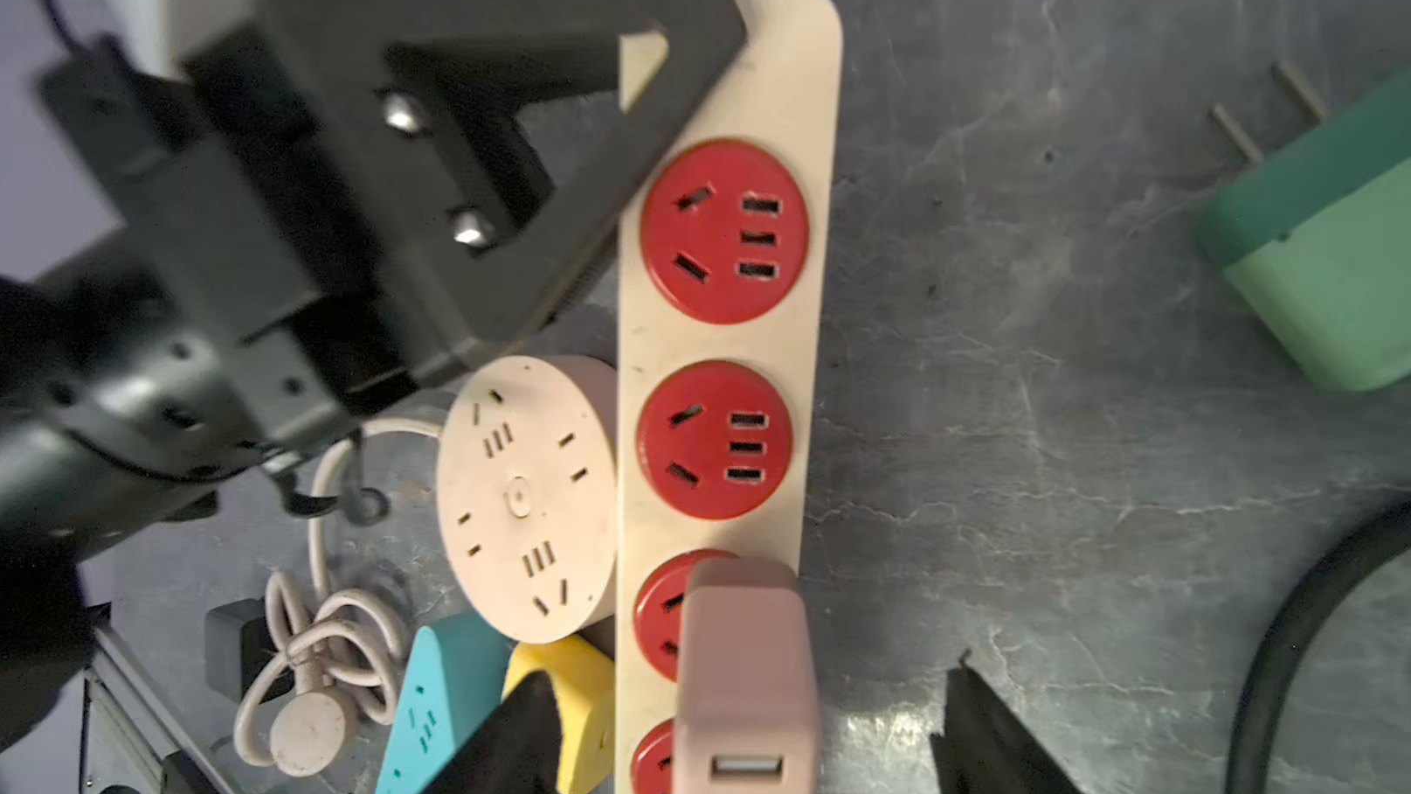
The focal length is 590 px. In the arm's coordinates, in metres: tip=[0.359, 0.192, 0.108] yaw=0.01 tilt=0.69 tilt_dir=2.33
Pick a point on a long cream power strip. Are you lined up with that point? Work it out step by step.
Long cream power strip: pixel (771, 107)
Going straight down, the gripper lands at: (748, 709)
Error right in the picture ≈ -0.007 m (as if seen from straight overhead; perspective puts the point's pixel right of the landing spot)
Error up in the picture ≈ 0.101 m
Picture right, in the arm's axes = (cos(yaw), sin(yaw)) = (cos(0.01), sin(0.01)) = (1.000, 0.010)
Picture up, in the arm's axes = (-sin(yaw), cos(yaw)) = (-0.010, 1.000)
Move = error right × picture right + error up × picture up = -0.007 × (1.000, 0.010) + 0.101 × (-0.010, 1.000) = (-0.008, 0.101) m
New position = tip + move = (0.359, 0.192) + (-0.008, 0.101) = (0.351, 0.293) m
Length of the move = √((-0.008)² + 0.101²) = 0.101 m
Lined up (within 0.02 m)? 0.101 ≥ 0.02, so no
